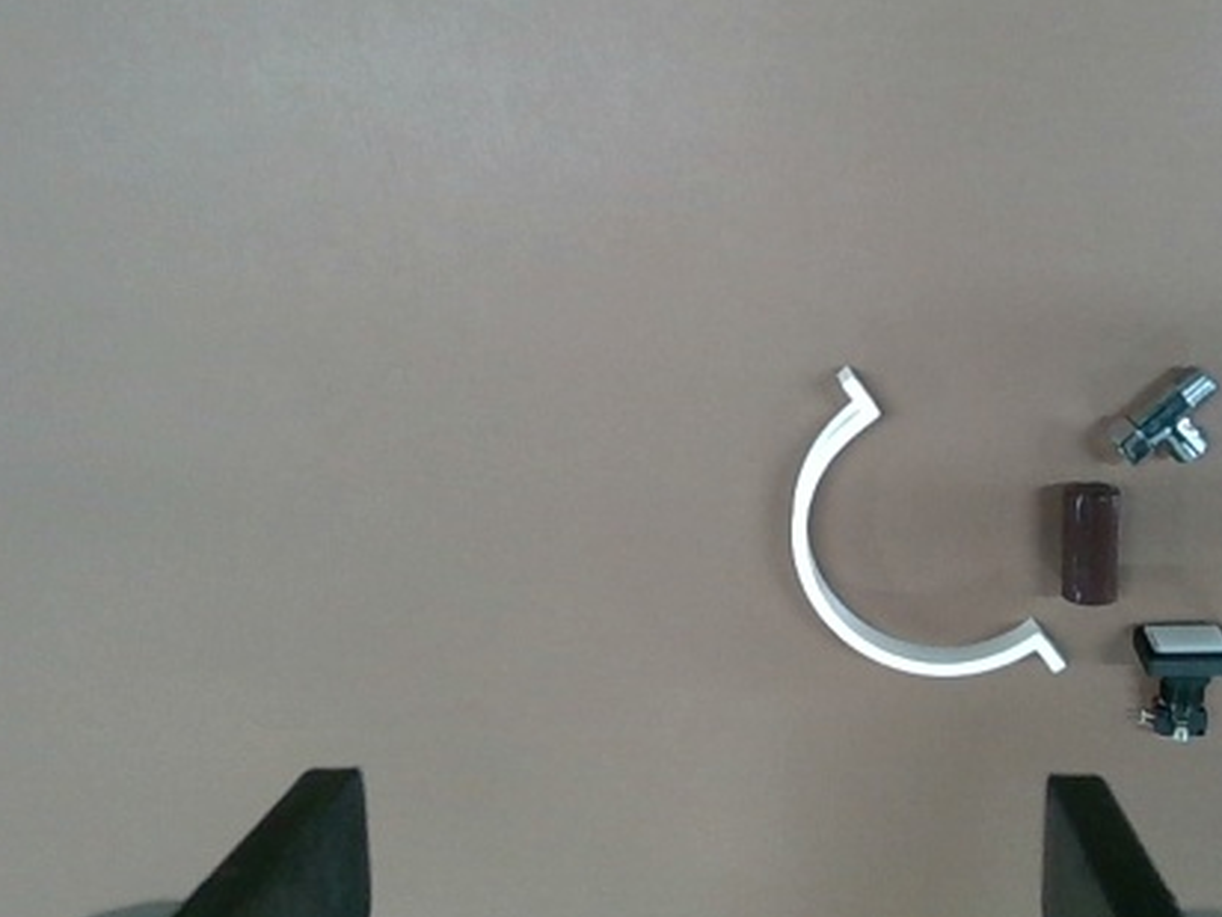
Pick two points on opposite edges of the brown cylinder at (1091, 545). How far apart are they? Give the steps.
Real size ≈ 6.4 cm
Edges: (1091, 485), (1091, 603)
Size in the image = 603 - 485 = 118 px
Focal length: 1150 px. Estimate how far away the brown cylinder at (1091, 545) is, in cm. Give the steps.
Distance = focal length × real size / size in the image = 1150 × 6.4 / 118 = 62.4 cm
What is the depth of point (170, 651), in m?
0.659
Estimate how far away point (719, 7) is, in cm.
58.1
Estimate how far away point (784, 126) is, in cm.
59.1
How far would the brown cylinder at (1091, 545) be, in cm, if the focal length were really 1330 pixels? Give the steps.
Distance = focal length × real size / size in the image = 1330 × 6.4 / 118 = 72.1 cm
